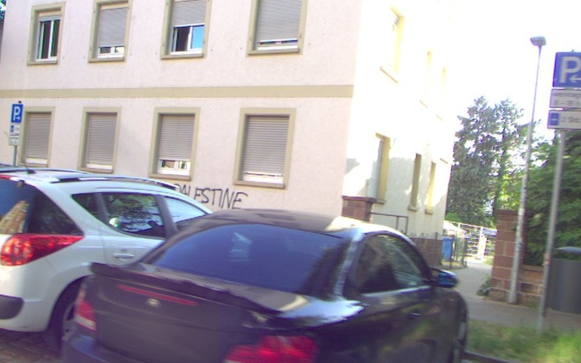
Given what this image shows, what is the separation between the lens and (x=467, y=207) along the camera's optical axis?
2318 inches

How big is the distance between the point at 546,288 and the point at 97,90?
1233 centimetres

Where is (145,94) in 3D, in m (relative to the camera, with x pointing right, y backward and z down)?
(-3.88, -15.51, -2.23)

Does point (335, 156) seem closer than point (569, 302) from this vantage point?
No

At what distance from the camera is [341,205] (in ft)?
41.5

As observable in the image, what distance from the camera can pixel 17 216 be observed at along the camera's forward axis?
4530 mm

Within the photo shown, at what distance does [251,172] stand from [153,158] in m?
3.00

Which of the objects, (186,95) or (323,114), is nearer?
(323,114)

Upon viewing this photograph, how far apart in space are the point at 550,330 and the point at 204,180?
8.60 metres

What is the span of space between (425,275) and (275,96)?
9.41m

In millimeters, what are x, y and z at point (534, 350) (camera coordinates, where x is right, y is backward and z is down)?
(2717, -6534, 1818)

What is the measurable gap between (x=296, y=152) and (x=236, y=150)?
167 centimetres

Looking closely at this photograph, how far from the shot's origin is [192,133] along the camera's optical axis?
14.9m

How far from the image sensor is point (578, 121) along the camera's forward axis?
23.1 feet

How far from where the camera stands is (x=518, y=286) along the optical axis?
10.7 meters

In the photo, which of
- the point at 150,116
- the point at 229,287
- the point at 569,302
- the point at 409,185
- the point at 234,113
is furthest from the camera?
the point at 409,185

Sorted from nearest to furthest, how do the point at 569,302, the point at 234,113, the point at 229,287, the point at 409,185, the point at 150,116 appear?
the point at 229,287, the point at 569,302, the point at 234,113, the point at 150,116, the point at 409,185

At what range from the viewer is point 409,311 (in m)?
3.71

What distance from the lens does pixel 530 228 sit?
35.5 feet

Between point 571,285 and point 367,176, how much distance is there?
7197 mm

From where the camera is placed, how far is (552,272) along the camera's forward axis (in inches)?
417

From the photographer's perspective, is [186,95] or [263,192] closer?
[263,192]

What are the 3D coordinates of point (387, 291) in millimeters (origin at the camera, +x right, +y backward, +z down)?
(615, -3688, 673)
